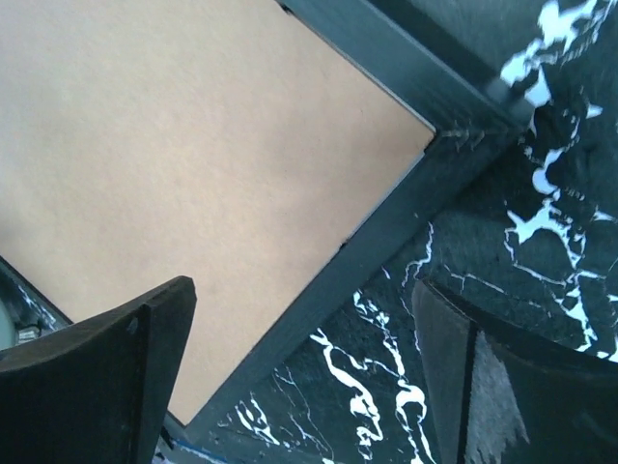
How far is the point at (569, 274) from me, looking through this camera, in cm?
16.2 centimetres
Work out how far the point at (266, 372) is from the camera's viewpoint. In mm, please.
278 millimetres
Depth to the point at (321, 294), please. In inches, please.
8.3 inches
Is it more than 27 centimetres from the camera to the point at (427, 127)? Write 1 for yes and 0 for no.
0
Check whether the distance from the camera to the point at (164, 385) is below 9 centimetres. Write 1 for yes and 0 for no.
0
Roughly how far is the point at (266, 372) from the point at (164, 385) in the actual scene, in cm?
16.3 centimetres
